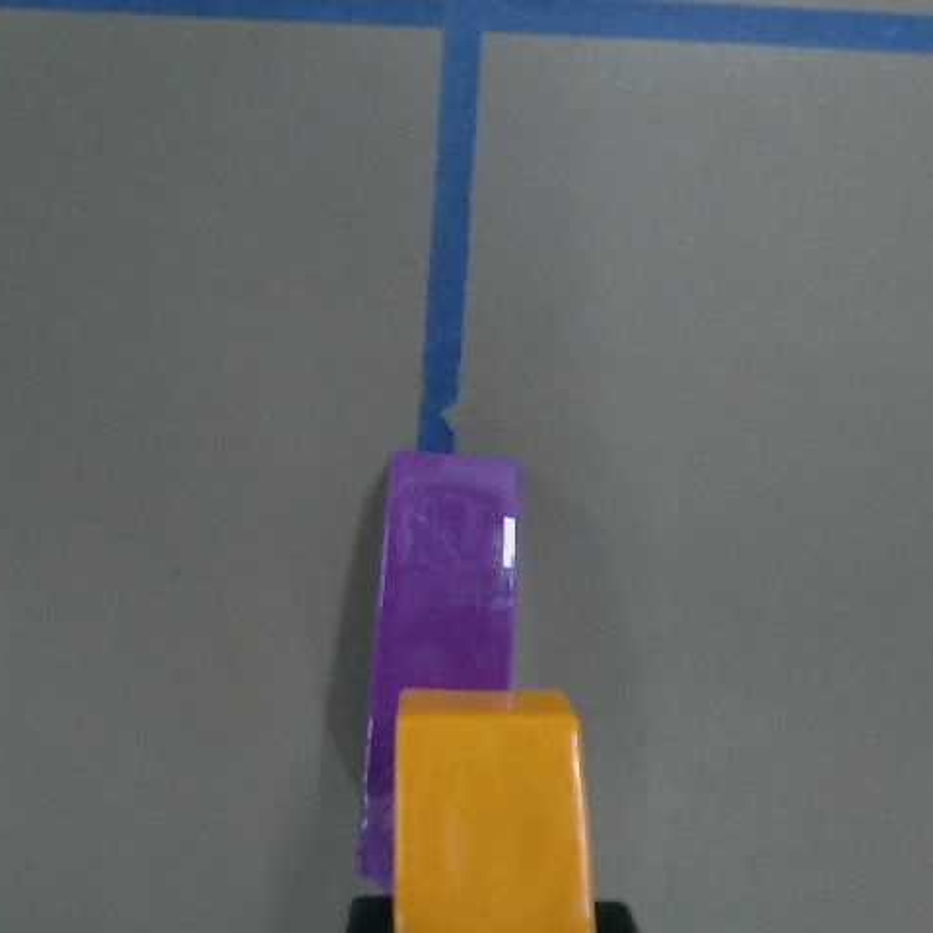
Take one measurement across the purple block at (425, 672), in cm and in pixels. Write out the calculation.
Real size ≈ 3.1 cm
Opposite edges: (374, 668), (509, 679)
Size in the image = √((509 - 374)² + (679 - 668)²) = 135 px
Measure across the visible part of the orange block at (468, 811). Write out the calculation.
Real size ≈ 3.1 cm
Opposite edges: (395, 811), (586, 811)
Size in the image = 586 - 395 = 191 px
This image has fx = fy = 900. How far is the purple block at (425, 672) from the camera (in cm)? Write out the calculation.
Depth = focal length × real size / size in the image = 900 × 3.1 / 135 = 20.7 cm
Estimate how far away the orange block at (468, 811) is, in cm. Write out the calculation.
Depth = focal length × real size / size in the image = 900 × 3.1 / 191 = 14.6 cm
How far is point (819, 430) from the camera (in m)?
0.230
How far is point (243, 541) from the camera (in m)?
0.233
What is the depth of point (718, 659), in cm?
23.1
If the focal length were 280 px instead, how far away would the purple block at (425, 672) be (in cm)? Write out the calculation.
Depth = focal length × real size / size in the image = 280 × 3.1 / 135 = 6.4 cm
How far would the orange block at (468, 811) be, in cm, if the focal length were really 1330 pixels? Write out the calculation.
Depth = focal length × real size / size in the image = 1330 × 3.1 / 191 = 21.6 cm
